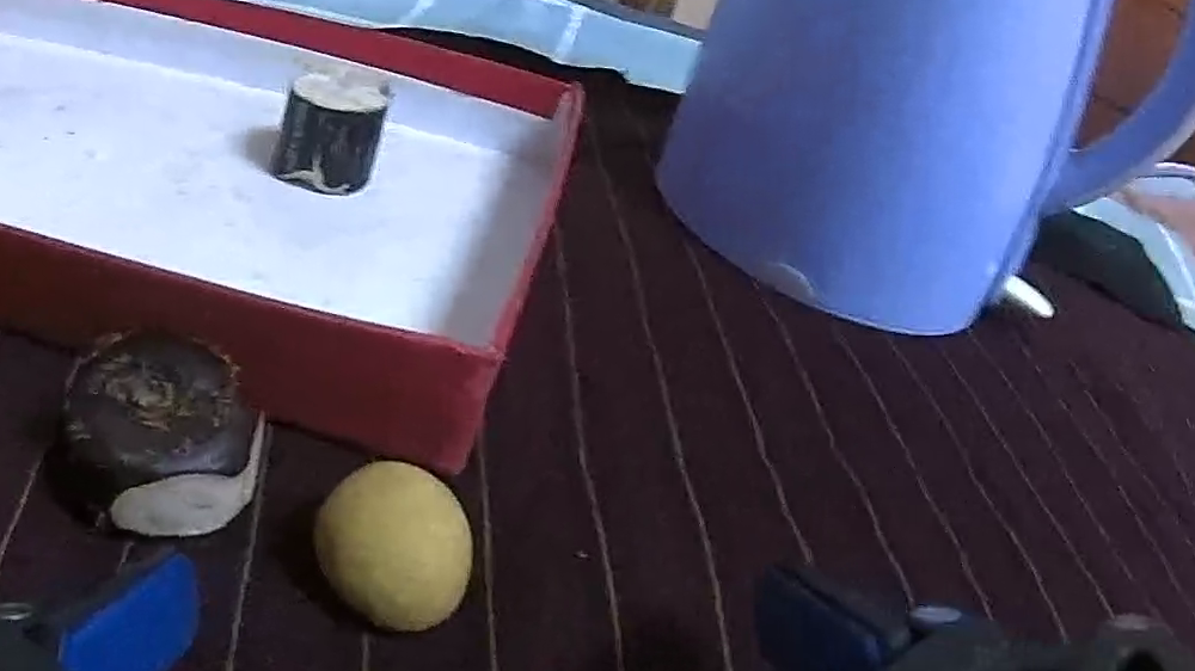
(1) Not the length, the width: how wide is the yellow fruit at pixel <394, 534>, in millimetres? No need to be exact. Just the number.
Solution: 30
